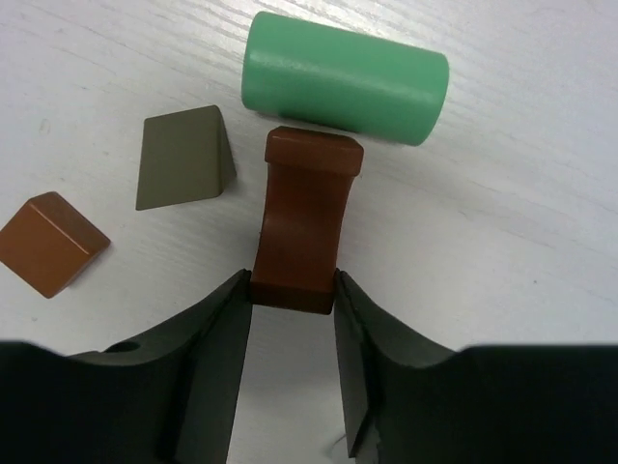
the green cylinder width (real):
1.1 inches
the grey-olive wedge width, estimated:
1.2 inches
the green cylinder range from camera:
4.3 inches
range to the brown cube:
5.5 inches
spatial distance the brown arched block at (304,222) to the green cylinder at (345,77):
2.0 inches
